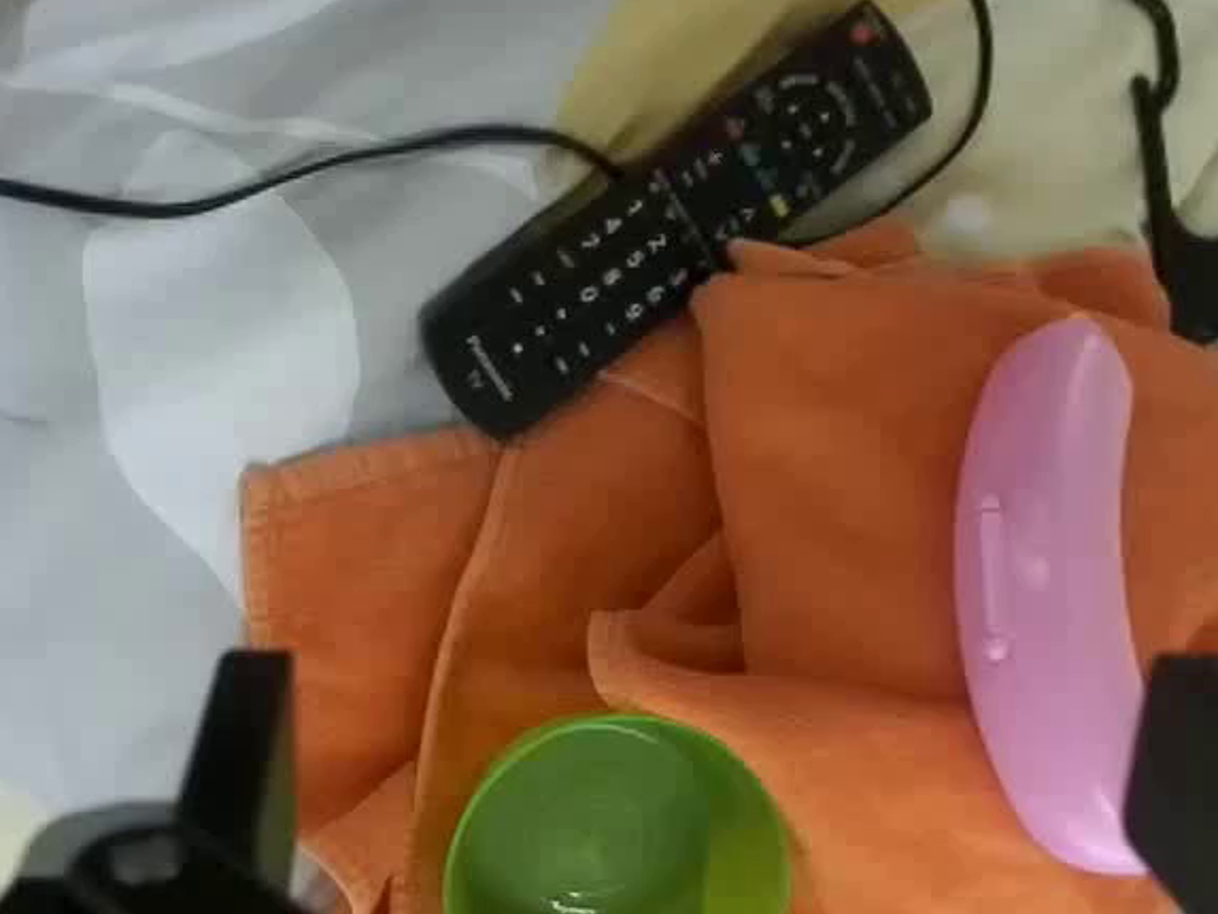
Measure longest side of the pink banana-shaped case located at (1049, 594). Give it in mm. Reply in plain English. Answer: I'd put the pink banana-shaped case located at (1049, 594) at 175 mm.
Estimate the pink banana-shaped case located at (1049, 594)'s real width, not how big it looks in the image. Give it in mm. Reply in plain English. Answer: I'd estimate 52 mm.
Work out how far the green bowl located at (619, 883) is from the camera's viewpoint. Give it in mm. Reply in plain English. Answer: It's about 578 mm away.
In the actual world, the green bowl located at (619, 883) is how far from the orange cloth located at (830, 475)? Give it in mm. Reply in plain English. Answer: Roughly 171 mm.
